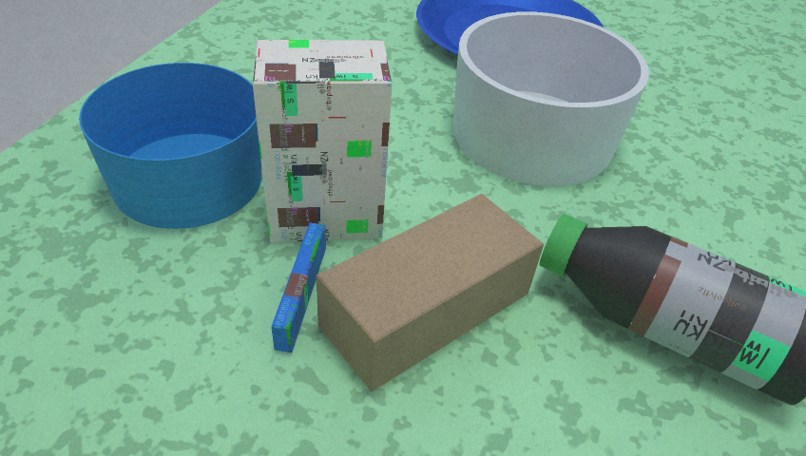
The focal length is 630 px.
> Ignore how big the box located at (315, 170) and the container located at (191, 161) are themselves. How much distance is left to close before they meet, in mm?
6
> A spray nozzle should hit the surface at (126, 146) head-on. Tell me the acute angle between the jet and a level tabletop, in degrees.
5
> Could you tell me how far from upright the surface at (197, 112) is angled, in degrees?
5
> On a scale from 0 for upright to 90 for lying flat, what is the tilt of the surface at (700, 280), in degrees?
67
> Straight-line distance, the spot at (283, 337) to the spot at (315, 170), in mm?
84
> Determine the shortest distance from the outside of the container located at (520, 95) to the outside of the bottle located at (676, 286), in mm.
60
